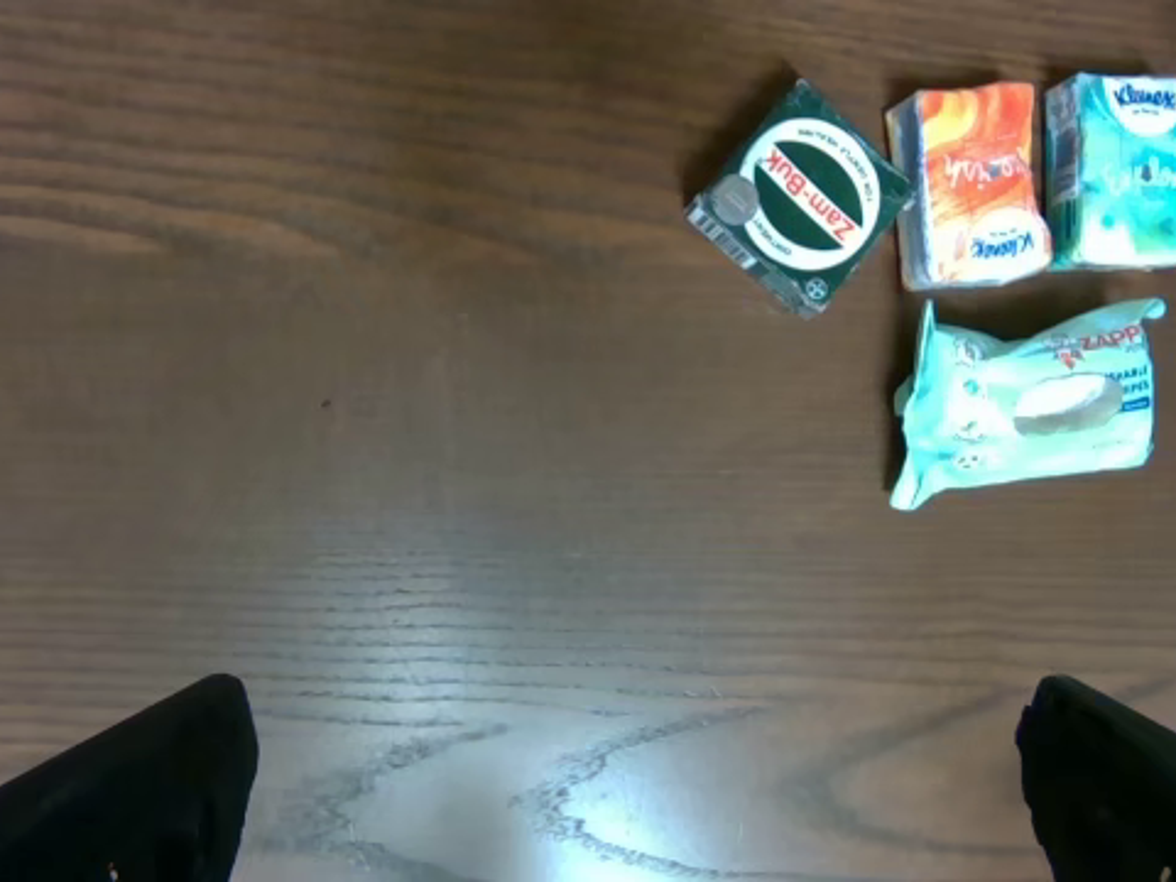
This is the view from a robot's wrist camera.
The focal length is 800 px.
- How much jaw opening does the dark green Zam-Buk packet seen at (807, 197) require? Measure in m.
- Around 0.061 m, I'd say.
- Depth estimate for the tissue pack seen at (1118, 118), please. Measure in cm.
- 30.8 cm.
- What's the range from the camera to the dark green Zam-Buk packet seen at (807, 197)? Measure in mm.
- Its depth is about 297 mm.
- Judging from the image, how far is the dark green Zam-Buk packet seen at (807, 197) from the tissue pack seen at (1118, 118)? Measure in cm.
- Close to 13.0 cm.
